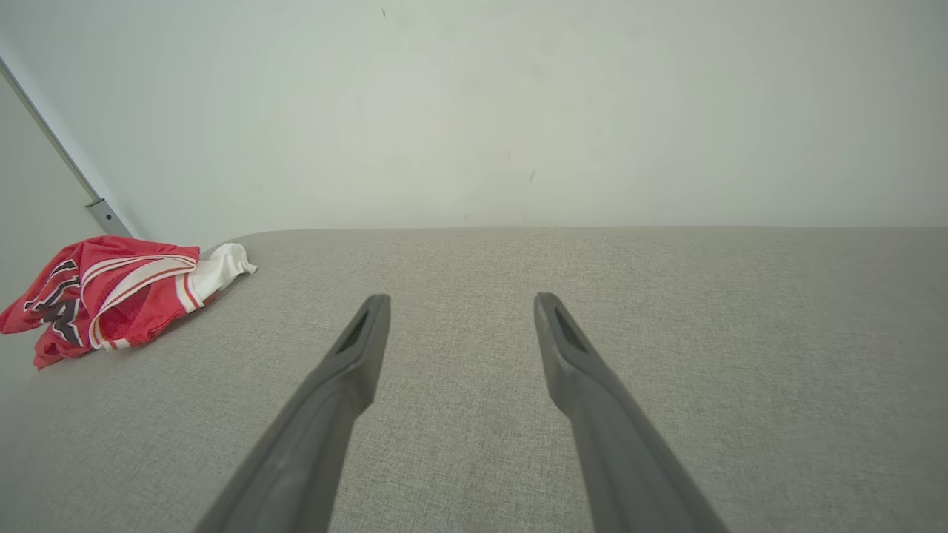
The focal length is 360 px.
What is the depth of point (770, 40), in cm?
37.7
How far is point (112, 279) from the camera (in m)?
0.353
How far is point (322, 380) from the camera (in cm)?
7.8
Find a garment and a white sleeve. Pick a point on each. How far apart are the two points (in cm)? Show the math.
Garment: at (120, 283), depth: about 35.3 cm
White sleeve: at (215, 272), depth: about 38.8 cm
Difference across the image: about 7.8 cm
Depth difference = 38.8 - 35.3 = 3.5 cm
Total distance = sqrt(difference across the image^2 + depth difference^2) = sqrt(7.8^2 + 3.5^2) = 8.5 cm
